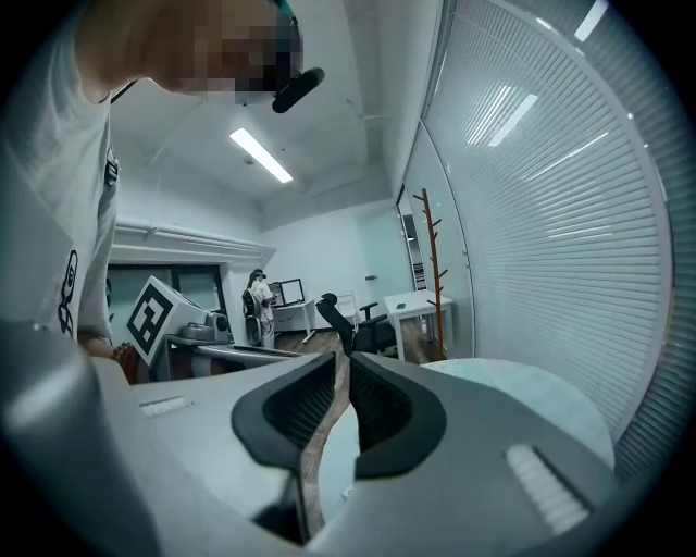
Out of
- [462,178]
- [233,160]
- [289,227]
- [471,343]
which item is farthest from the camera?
[289,227]

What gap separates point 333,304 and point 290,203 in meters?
2.719

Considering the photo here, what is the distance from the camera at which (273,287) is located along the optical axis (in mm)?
3092

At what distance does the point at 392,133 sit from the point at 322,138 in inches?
45.86

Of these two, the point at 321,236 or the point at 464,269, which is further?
the point at 321,236

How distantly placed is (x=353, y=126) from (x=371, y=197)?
4.535 feet

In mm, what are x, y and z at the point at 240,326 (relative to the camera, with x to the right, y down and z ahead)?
(-2074, 1043, 2802)

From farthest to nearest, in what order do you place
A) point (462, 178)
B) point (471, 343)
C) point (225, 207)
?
1. point (225, 207)
2. point (471, 343)
3. point (462, 178)

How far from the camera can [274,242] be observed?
11.541 feet

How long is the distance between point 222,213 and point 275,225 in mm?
1191

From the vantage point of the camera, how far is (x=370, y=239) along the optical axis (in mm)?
3176

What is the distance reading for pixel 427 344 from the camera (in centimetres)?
196.8

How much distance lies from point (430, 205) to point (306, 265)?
8.486 ft

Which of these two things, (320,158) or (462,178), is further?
(320,158)

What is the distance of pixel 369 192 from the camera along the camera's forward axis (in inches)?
125.83

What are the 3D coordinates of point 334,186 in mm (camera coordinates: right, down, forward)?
(-274, -1887, 3306)

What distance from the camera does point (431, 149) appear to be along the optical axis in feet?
3.812

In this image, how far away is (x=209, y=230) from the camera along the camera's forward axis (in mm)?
2292

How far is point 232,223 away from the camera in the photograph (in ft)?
9.185

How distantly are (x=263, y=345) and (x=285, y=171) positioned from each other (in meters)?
2.888

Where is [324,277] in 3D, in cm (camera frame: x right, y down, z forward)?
(-45.8, 8.8, 331.9)

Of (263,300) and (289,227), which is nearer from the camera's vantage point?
(263,300)

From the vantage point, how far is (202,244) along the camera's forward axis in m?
1.951
